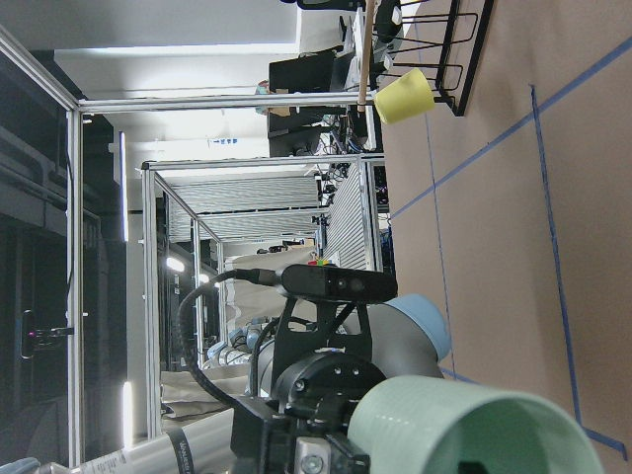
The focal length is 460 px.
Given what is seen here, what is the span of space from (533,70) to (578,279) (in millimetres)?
275

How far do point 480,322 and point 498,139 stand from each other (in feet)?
1.053

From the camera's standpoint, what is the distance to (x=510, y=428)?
218mm

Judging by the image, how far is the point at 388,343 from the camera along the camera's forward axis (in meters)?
0.386

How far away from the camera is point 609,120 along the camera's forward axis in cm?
46.8

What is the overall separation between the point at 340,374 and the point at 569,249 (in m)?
0.406

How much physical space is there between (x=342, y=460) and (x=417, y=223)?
0.977 meters

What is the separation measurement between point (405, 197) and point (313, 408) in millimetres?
1028

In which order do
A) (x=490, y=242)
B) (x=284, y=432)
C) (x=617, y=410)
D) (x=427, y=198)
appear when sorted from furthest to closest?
(x=427, y=198), (x=490, y=242), (x=617, y=410), (x=284, y=432)

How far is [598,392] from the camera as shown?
51.1 centimetres

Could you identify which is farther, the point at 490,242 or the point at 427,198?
the point at 427,198

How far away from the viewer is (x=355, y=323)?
1.113 feet

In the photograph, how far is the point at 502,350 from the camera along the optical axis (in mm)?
737

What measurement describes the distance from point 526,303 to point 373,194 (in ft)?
4.688

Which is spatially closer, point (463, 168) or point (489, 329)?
point (489, 329)

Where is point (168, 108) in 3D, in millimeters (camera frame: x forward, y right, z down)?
(1348, -439, -376)

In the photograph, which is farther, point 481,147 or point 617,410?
point 481,147

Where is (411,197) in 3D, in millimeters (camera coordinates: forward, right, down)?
(1169, 241, -99)

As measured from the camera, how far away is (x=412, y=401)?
18.5cm

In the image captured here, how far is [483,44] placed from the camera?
728 millimetres

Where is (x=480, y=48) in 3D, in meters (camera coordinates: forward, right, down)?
(0.736, 0.263, -0.301)

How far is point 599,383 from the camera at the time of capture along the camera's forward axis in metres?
0.510

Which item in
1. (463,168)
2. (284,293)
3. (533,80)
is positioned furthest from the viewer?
(463,168)
